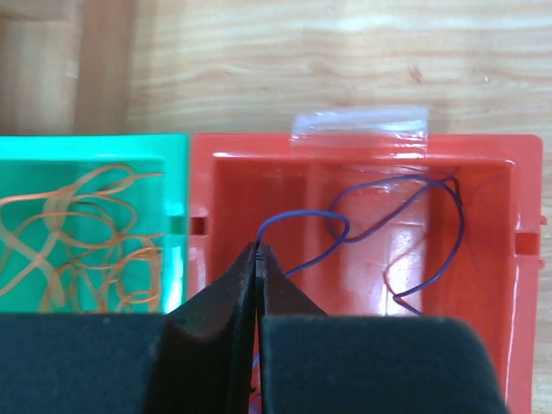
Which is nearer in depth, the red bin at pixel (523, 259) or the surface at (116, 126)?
The red bin at pixel (523, 259).
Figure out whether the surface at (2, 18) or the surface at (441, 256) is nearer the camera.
The surface at (441, 256).
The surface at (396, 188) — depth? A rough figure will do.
0.20 metres.
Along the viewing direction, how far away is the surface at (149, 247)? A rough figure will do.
0.22 metres.
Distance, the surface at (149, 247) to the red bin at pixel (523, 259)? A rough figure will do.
0.18 metres.
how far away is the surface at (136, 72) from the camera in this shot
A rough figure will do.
0.23 metres.
